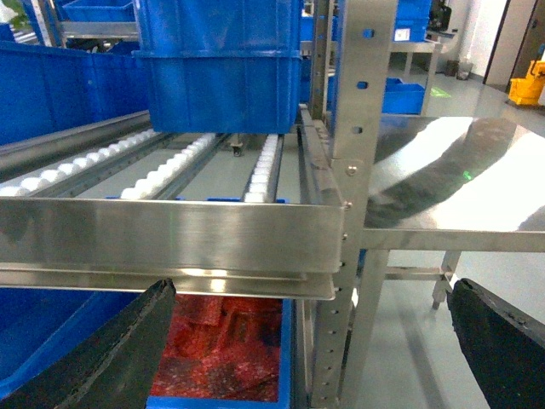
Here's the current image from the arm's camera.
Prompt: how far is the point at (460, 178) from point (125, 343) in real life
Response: About 28.1 in.

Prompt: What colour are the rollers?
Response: White

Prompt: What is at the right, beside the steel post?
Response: A shiny metal tabletop

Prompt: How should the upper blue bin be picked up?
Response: By its rim or sides

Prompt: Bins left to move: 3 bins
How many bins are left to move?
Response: 3 bins

